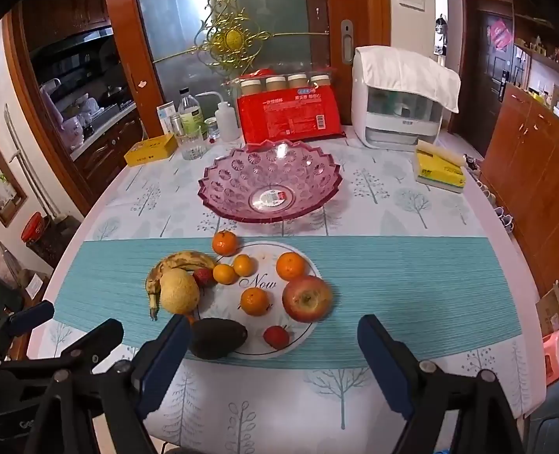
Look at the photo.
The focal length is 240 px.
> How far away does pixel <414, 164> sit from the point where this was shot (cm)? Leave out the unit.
55.1
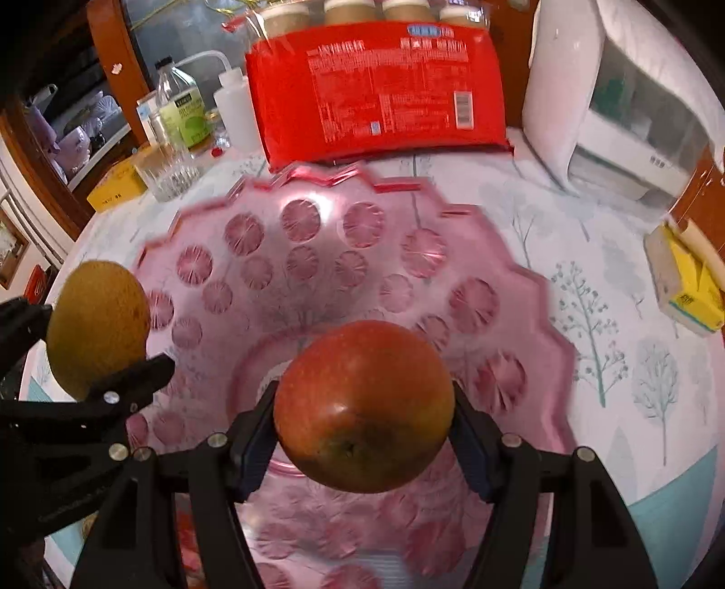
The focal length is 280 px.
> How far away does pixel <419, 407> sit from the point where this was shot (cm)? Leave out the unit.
7.7
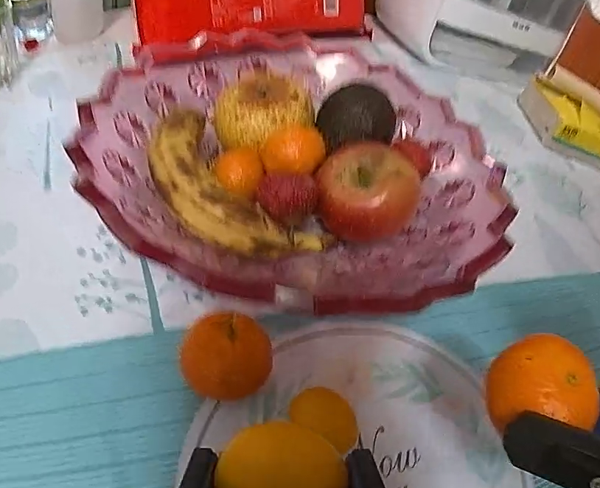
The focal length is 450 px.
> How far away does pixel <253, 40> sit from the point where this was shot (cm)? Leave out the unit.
35.1
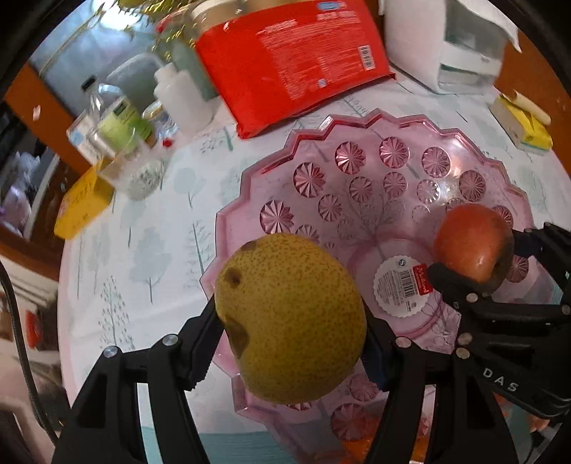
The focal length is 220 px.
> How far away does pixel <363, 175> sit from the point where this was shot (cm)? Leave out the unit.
18.2
